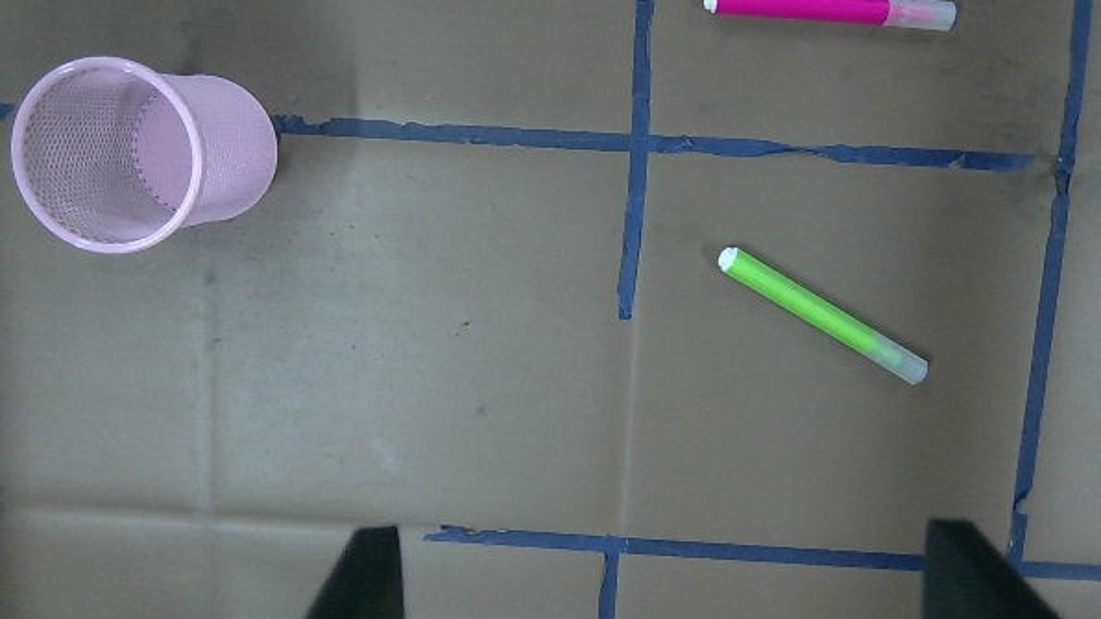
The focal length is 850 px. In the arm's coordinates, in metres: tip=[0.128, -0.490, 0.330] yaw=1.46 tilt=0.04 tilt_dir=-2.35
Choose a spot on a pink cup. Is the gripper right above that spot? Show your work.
Pink cup: pixel (133, 154)
Where the gripper would land: (636, 294)
Gap right in the image: about -0.280 m
Gap up in the image: about 0.085 m
Image right, in the arm's axes = (cos(yaw), sin(yaw)) = (cos(1.46), sin(1.46)) = (0.111, 0.994)
Image up, in the arm's axes = (-sin(yaw), cos(yaw)) = (-0.994, 0.111)
Move = gap right * image right + gap up * image up = -0.280 * (0.111, 0.994) + 0.085 * (-0.994, 0.111) = (-0.116, -0.269) m
New position = tip + move = (0.128, -0.490) + (-0.116, -0.269) = (0.012, -0.759) m
Distance to move = sqrt((-0.116)^2 + (-0.269)^2) = 0.293 m
Lined up (within 0.02 m)? 0.293 >= 0.02, so no
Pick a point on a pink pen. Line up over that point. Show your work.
Pink pen: pixel (745, 0)
Where the gripper would land: (636, 294)
Gap right in the image: about 0.060 m
Gap up in the image: about 0.162 m
Image right, in the arm's axes = (cos(yaw), sin(yaw)) = (cos(1.46), sin(1.46)) = (0.111, 0.994)
Image up, in the arm's axes = (-sin(yaw), cos(yaw)) = (-0.994, 0.111)
Move = gap right * image right + gap up * image up = 0.060 * (0.111, 0.994) + 0.162 * (-0.994, 0.111) = (-0.154, 0.078) m
New position = tip + move = (0.128, -0.490) + (-0.154, 0.078) = (-0.026, -0.412) m
Distance to move = sqrt((-0.154)^2 + 0.078^2) = 0.173 m
Lined up before the move (within 0.02 m)? 0.173 >= 0.02, so no
